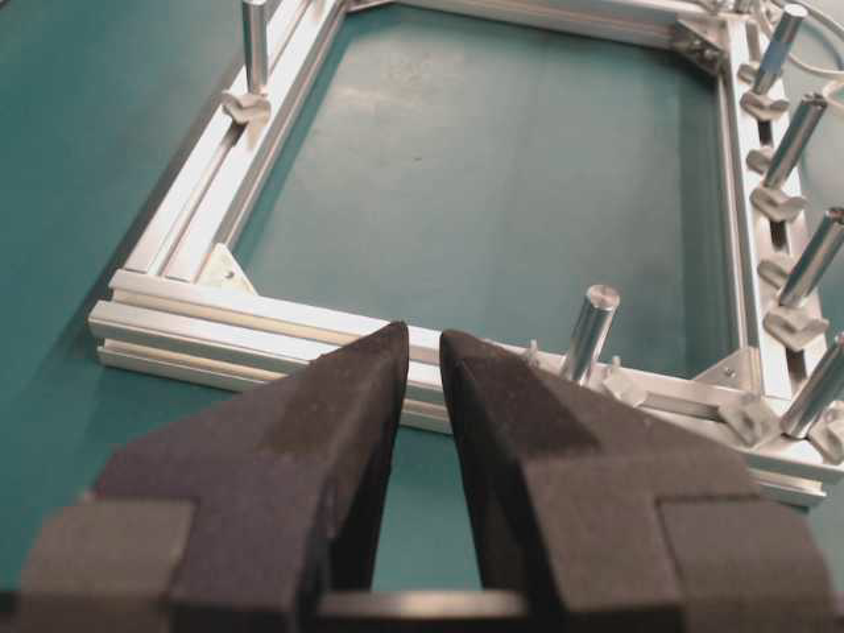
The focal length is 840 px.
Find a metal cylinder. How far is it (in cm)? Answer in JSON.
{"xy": [810, 111], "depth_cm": 39.6}
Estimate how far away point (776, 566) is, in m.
0.07
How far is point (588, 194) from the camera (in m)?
0.46
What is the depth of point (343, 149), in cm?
46.7
